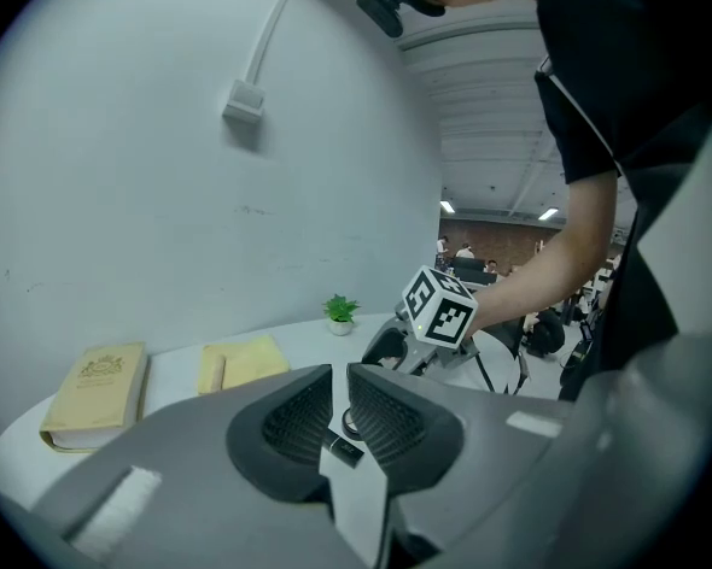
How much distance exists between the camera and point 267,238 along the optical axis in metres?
0.440

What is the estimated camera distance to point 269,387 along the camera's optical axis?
0.075m

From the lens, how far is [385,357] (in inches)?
12.85

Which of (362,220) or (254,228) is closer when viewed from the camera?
(254,228)

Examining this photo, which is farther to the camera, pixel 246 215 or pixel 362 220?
pixel 362 220

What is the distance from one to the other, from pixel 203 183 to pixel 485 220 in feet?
20.327

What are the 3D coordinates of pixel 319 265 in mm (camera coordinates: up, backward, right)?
(64, -609, -126)

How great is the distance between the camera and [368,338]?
1.615ft

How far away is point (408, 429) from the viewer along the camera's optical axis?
66 mm

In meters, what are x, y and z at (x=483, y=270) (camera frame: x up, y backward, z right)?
(0.268, -3.337, 2.611)

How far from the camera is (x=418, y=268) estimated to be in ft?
4.885

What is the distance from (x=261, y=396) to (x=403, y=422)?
0.209 feet

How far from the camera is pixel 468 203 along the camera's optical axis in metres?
4.561

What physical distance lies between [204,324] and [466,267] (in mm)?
4134

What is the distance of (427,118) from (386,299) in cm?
169.8

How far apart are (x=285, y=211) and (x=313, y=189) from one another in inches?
5.01

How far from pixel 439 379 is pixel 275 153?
2.205 ft

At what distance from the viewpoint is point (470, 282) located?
3.382 meters

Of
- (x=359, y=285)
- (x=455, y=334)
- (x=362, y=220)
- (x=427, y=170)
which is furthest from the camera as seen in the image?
(x=427, y=170)

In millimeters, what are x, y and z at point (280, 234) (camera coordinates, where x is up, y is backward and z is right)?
(140, -469, -209)

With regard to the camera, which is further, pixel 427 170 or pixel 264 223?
pixel 427 170

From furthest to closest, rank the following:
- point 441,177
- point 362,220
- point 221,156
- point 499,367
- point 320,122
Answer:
point 441,177 > point 362,220 > point 320,122 > point 499,367 > point 221,156

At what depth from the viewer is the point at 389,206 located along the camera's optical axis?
922 mm
